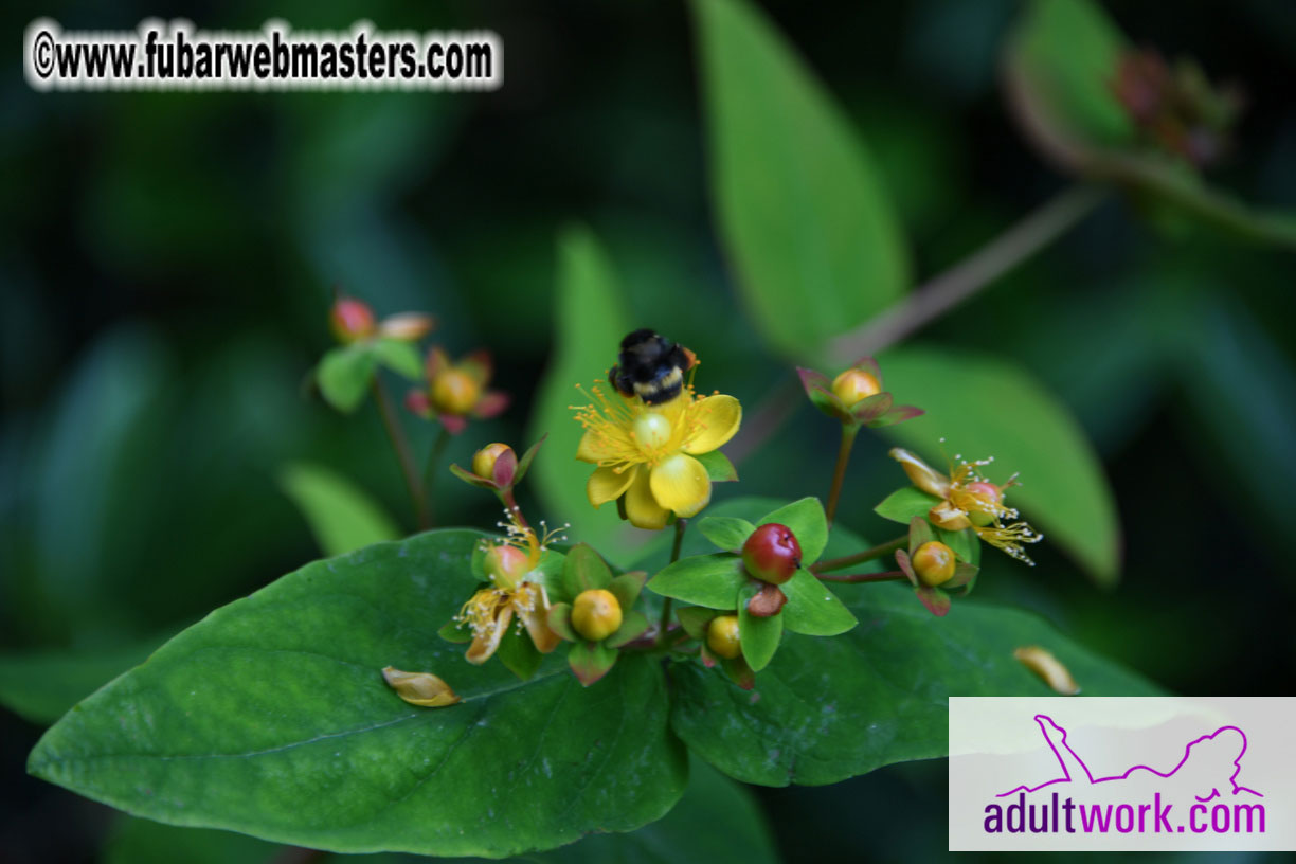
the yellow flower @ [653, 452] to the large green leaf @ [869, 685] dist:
4 centimetres.
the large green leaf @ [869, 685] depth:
20 centimetres.
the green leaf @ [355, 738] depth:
19 centimetres.
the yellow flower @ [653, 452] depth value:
20 centimetres.
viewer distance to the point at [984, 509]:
20 centimetres.
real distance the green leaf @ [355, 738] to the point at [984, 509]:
8 centimetres.
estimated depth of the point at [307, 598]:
19 centimetres.
